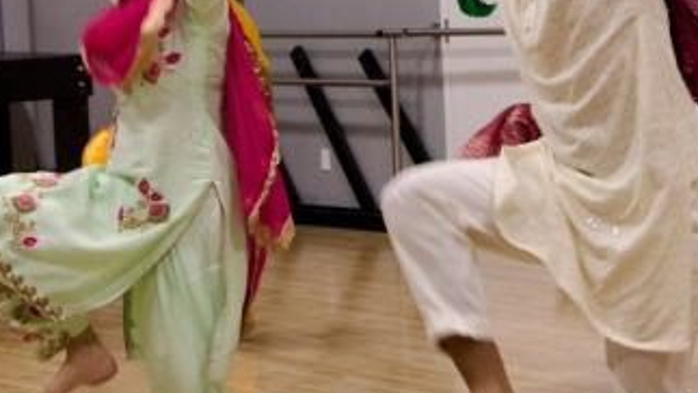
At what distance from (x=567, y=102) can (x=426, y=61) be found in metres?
6.87

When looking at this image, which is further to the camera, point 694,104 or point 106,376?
point 106,376

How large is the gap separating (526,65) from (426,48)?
6.76 metres

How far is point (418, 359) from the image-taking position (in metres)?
7.17

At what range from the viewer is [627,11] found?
371 cm

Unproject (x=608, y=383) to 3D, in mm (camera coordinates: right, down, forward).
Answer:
(778, 561, 6611)

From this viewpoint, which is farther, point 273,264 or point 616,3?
point 273,264

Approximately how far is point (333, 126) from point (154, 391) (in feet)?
20.8

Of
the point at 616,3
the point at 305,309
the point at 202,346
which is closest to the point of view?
the point at 616,3

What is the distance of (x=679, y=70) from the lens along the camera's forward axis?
3.85 metres

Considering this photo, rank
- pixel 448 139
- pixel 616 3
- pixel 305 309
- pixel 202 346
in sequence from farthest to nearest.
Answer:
pixel 448 139
pixel 305 309
pixel 202 346
pixel 616 3

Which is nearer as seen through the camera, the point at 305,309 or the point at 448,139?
the point at 305,309

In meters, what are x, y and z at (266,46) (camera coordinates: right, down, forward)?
(-0.43, -0.78, 11.45)

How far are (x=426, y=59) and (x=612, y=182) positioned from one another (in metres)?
6.89

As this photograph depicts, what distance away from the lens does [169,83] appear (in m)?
4.68

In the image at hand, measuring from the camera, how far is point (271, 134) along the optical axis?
473 centimetres

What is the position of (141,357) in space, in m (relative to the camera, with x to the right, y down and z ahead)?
(-0.43, 0.34, 4.66)

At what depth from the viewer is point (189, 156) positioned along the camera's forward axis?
4.69 metres

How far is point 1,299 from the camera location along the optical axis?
4.71 metres

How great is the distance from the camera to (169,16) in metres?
4.66

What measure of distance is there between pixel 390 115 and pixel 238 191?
6.06m

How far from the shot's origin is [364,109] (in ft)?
35.8

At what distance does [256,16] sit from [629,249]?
26.2ft
